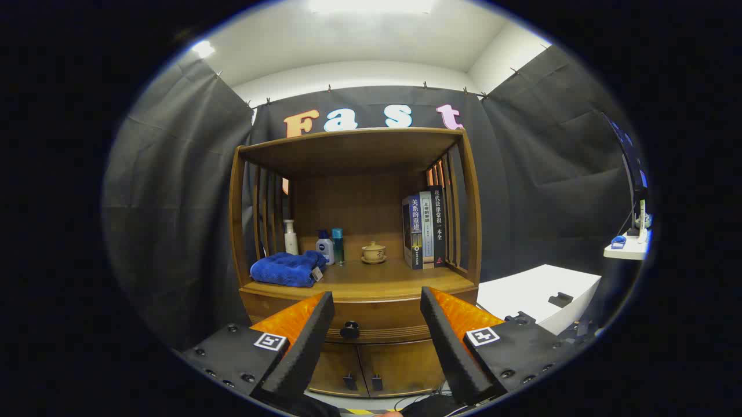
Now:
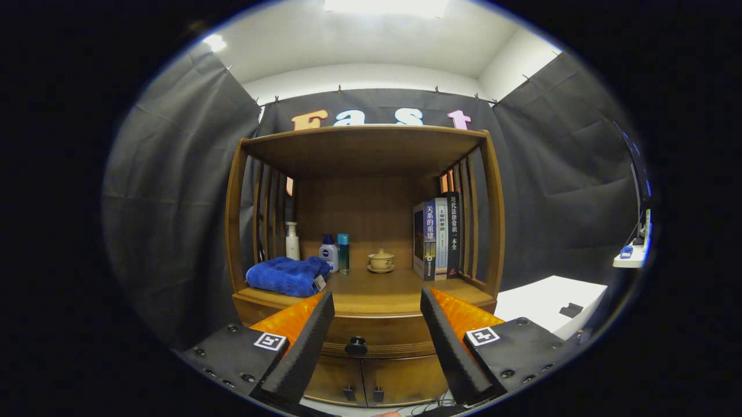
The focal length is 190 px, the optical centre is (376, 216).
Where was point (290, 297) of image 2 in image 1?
[291, 287]
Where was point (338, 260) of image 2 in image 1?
[333, 253]
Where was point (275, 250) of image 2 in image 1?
[275, 246]
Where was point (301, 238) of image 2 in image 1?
[299, 234]
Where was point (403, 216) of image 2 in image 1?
[393, 209]
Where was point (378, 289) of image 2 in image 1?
[369, 277]
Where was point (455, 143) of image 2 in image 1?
[435, 141]
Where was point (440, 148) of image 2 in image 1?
[422, 146]
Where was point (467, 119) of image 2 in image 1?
[455, 113]
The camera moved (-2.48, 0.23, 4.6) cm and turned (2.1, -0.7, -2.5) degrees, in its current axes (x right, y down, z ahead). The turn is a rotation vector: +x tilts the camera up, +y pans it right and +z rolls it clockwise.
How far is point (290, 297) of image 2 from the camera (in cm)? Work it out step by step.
Match in image 1: (291, 287)
Lens distortion: too large to triangulate
Depth: about 34.3 cm
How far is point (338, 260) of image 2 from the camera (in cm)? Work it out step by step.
Match in image 1: (333, 253)
Lens distortion: too large to triangulate
Depth: about 59.6 cm
